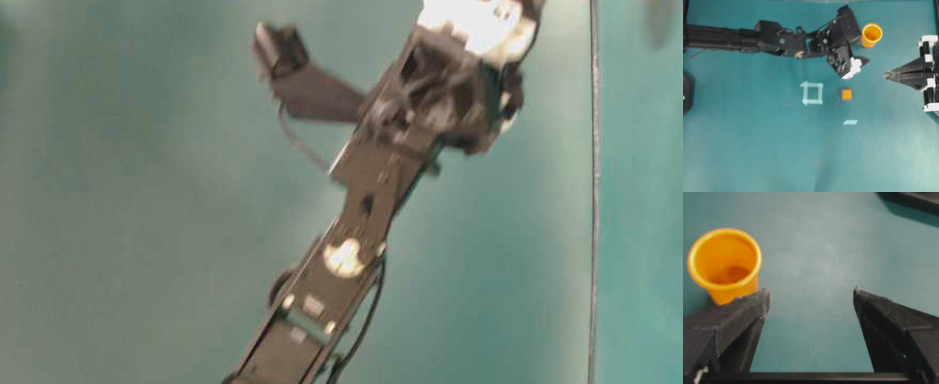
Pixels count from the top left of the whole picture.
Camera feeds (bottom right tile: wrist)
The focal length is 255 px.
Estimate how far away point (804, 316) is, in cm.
27.2
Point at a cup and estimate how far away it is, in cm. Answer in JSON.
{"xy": [724, 260], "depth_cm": 26.2}
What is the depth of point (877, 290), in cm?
29.4
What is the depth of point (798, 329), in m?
0.265
